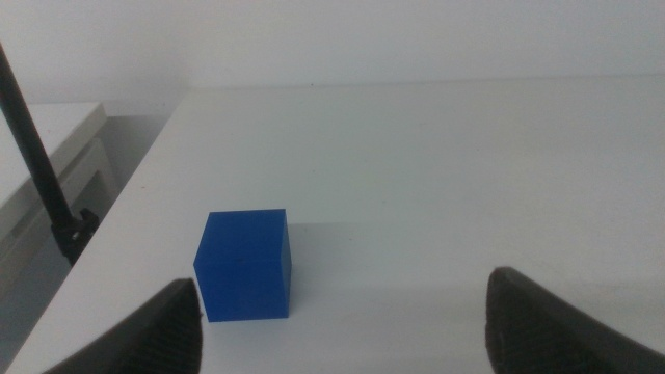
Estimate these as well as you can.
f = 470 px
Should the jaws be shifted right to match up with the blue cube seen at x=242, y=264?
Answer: no
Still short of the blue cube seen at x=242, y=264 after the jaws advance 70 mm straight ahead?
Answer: yes
